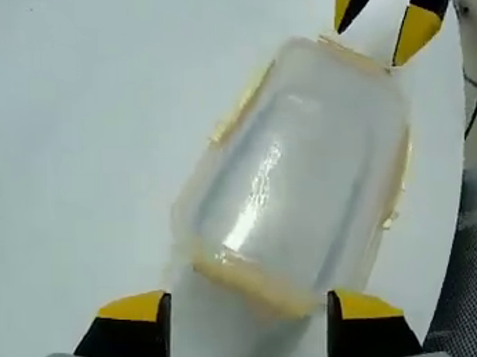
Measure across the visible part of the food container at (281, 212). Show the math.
Real size: about 16.3 cm
Opposite edges: (217, 131), (388, 219)
Size in the image = sqrt((388 - 217)^2 + (219 - 131)^2) = 192 px
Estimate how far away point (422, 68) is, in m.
0.332
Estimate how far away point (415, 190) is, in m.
0.249
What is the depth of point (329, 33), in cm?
32.3
